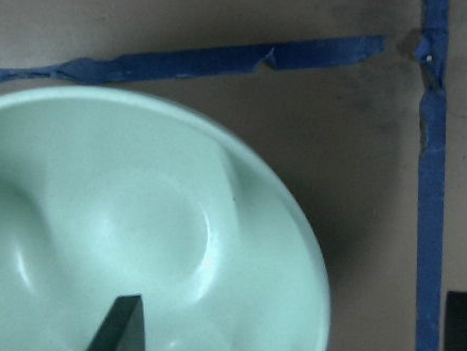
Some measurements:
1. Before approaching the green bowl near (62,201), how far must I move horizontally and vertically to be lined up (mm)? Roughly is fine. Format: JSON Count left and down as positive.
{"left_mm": 84, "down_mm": -29}
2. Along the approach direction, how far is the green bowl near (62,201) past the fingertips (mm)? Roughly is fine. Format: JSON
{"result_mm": 27}
